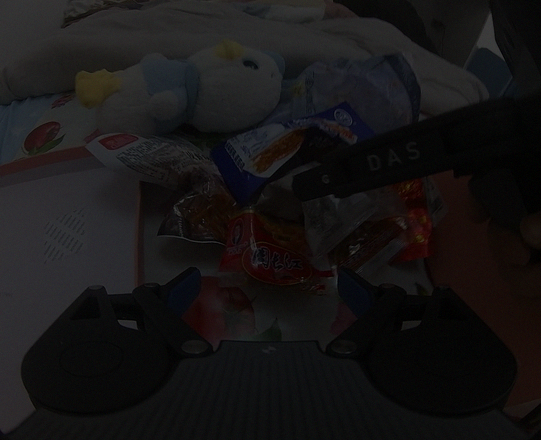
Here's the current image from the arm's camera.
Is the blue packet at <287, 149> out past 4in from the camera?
yes
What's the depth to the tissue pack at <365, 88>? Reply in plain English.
The camera is separated from the tissue pack at <365, 88> by 11.9in.
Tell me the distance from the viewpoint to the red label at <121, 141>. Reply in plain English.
Seen from the camera, the red label at <121, 141> lies at a depth of 7.5in.
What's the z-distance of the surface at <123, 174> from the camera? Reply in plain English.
The camera sees the surface at <123, 174> at a depth of 7.0in.
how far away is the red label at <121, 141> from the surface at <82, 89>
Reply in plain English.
The distance from the surface at <82, 89> to the red label at <121, 141> is 3.2in.
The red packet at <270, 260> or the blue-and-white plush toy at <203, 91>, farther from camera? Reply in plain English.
Of the red packet at <270, 260> and the blue-and-white plush toy at <203, 91>, the one sitting further away is the blue-and-white plush toy.
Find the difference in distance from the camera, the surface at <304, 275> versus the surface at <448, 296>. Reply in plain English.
The depth of the surface at <304, 275> exceeds that of the surface at <448, 296> by 4.1in.
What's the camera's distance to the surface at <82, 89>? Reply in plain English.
The z-distance from the camera to the surface at <82, 89> is 6.9in.
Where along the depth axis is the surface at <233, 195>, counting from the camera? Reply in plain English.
The camera sees the surface at <233, 195> at a depth of 8.3in.
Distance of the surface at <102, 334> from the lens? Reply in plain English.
The surface at <102, 334> has a depth from the camera of 2.2in.
